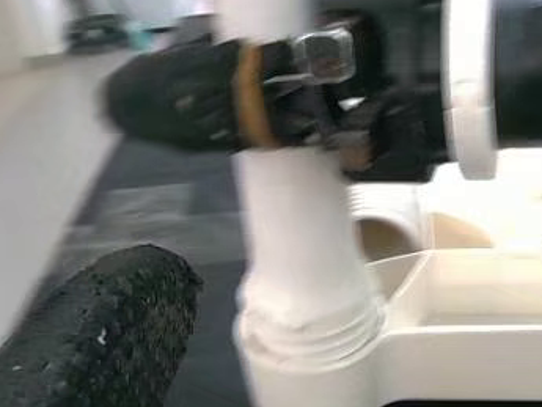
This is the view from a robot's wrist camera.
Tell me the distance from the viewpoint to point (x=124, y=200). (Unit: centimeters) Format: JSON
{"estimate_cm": 41.5}
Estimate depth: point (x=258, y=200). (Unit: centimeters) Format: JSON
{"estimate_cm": 21.1}
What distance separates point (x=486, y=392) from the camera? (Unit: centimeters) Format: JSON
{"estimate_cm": 23.3}
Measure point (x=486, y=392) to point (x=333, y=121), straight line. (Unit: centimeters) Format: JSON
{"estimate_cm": 13.3}
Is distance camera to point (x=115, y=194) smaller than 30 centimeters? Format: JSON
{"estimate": false}
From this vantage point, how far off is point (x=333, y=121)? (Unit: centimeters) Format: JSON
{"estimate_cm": 16.2}
